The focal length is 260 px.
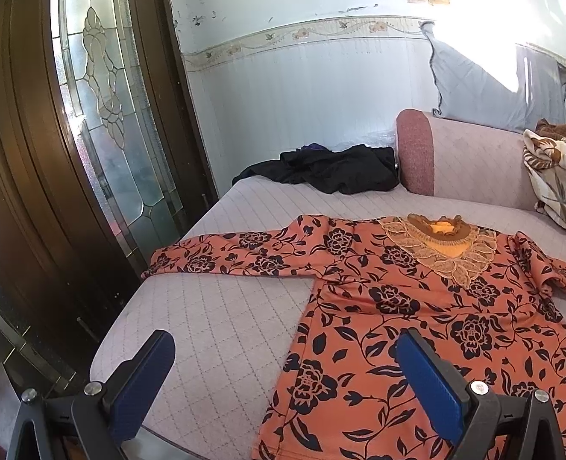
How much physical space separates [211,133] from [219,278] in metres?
0.861

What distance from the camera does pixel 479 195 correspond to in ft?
1.929

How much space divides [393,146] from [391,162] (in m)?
0.109

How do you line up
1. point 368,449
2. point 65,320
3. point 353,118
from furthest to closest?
point 353,118, point 65,320, point 368,449

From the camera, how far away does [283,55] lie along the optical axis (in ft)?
2.776

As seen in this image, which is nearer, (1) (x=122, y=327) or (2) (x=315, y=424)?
(2) (x=315, y=424)

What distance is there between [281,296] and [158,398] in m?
0.241

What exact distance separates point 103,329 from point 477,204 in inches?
45.99

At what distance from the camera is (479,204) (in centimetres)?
57.4

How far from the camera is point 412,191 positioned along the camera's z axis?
68.4 centimetres

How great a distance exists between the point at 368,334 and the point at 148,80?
1024mm

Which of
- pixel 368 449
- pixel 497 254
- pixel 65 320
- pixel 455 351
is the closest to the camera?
pixel 368 449

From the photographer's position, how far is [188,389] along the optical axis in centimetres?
27.0

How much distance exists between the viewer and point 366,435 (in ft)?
0.628

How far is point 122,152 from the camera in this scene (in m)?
0.719

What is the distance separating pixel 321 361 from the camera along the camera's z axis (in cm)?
27.3

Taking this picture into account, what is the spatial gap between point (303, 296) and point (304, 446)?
8.85 inches

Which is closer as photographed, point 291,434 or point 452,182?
point 291,434

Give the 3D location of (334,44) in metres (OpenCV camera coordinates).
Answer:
(0.183, -0.685, 0.763)

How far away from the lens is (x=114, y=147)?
0.686m

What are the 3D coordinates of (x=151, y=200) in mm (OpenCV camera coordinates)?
(-477, -115, 863)

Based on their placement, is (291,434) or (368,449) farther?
(291,434)

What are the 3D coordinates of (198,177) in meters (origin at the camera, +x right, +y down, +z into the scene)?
(-0.370, -0.236, 1.091)
